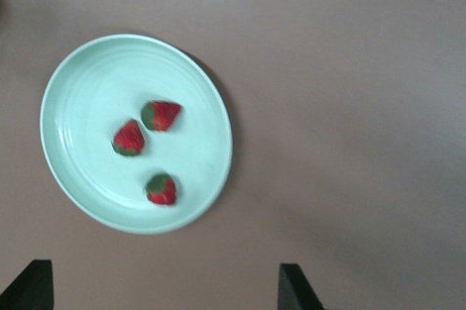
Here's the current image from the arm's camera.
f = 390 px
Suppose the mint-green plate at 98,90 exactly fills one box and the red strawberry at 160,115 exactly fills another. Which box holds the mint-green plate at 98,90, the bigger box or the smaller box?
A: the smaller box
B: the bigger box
B
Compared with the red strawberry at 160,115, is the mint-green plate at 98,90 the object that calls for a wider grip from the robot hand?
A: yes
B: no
A
